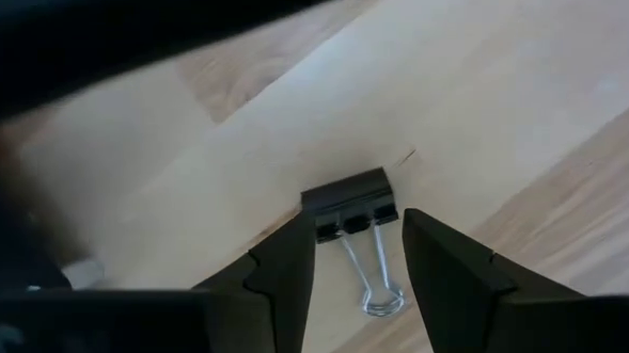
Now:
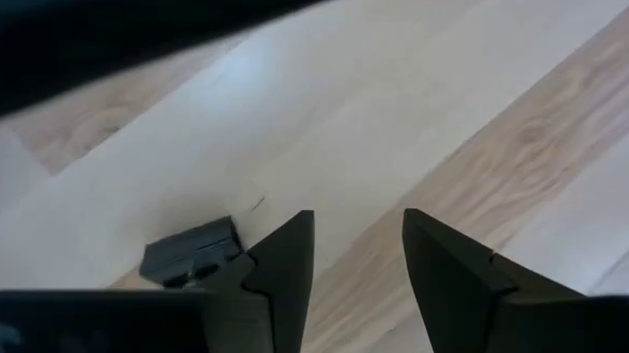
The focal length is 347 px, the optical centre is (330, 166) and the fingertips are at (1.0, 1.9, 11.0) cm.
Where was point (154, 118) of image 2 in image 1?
[308, 68]
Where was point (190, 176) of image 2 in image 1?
[342, 127]
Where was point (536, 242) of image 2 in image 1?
out of view
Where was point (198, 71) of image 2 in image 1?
[352, 19]
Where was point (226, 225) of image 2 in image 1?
[378, 176]
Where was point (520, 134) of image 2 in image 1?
out of view
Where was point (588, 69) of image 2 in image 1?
out of view
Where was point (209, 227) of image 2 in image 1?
[361, 178]
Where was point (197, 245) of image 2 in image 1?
[349, 196]
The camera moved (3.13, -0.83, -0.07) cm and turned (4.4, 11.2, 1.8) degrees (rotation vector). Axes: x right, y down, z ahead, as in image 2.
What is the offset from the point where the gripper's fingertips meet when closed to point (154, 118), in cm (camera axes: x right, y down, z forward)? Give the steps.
Match in image 1: (308, 68)
Lens distortion: small
With the camera's turn undone = (308, 68) rotated by (-4.4, -11.2, -1.8) degrees = (236, 95)
Shift in x = 236 - 154 = 82 px
Pixels from centre = 236 - 330 = -94 px
Depth = (focal length × move right - pixels from centre × move ahead) / shift = (347 × 3.13 - (-94) × (-0.07)) / 82 = (1086.11 - 6.58) / 82 = 1079.53 / 82 = 13.2 cm
Right of the camera = (x - centre x) × depth / focal length = (154 - 330) × 13.2 / 347 = -6.7 cm
Down from the camera = (y - centre y) × depth / focal length = (118 - 166) × 13.2 / 347 = -1.8 cm
From the fingertips = (right, down, depth) - fingertips = (-6.7, -1.8, 13.2) - (1.0, 1.9, 11.0) = (-7.7, -3.7, 2.2) cm
Between the fingers? no
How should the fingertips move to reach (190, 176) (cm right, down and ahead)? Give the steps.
Match in image 1: (342, 127)
Lens distortion: small
With the camera's turn undone = (342, 127) rotated by (-4.4, -11.2, -1.8) degrees = (273, 154)
Shift in x = 273 - 190 = 83 px
Pixels from centre = 273 - 330 = -57 px
Depth = (focal length × move right - pixels from centre × move ahead) / shift = (347 × 3.13 - (-57) × (-0.07)) / 83 = (1086.11 - 3.99) / 83 = 1082.12 / 83 = 13.0 cm
Right of the camera = (x - centre x) × depth / focal length = (190 - 330) × 13.0 / 347 = -5.2 cm
Down from the camera = (y - centre y) × depth / focal length = (176 - 166) × 13.0 / 347 = 0.4 cm
From the fingertips = (right, down, depth) - fingertips = (-5.2, 0.4, 13.0) - (1.0, 1.9, 11.0) = (-6.2, -1.5, 2.0) cm
Between the fingers? no
